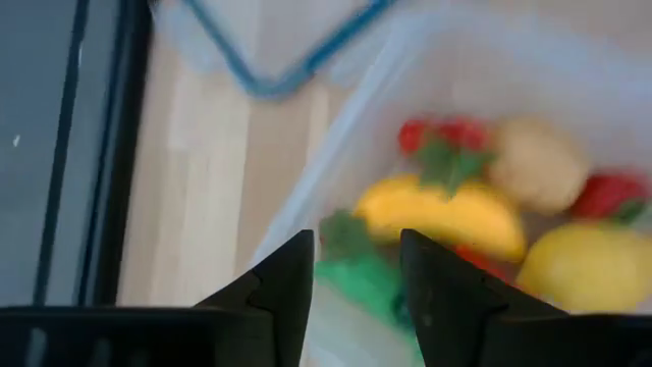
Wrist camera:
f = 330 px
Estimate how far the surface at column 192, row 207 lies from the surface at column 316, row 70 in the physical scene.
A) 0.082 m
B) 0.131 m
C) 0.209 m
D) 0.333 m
B) 0.131 m

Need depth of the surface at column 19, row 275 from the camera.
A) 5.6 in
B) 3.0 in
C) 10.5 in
C) 10.5 in

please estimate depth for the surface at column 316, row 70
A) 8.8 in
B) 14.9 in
A) 8.8 in

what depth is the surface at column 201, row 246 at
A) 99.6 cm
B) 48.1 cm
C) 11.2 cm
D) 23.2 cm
D) 23.2 cm

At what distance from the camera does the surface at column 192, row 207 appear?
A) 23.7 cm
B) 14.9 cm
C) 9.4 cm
A) 23.7 cm

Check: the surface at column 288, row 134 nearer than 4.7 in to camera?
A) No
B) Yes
A) No

